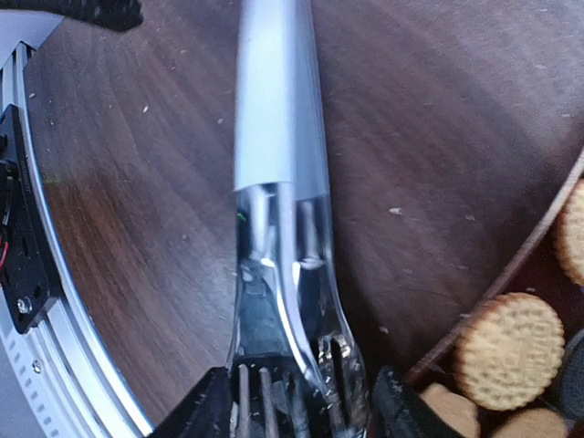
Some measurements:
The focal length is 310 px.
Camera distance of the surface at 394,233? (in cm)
12.1 cm.
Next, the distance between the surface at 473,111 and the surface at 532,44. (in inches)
2.6 in.
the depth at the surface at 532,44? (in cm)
11.5 cm.
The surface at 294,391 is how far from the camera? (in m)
0.084 m.
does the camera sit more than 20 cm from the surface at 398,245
No.
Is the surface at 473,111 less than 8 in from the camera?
Yes.
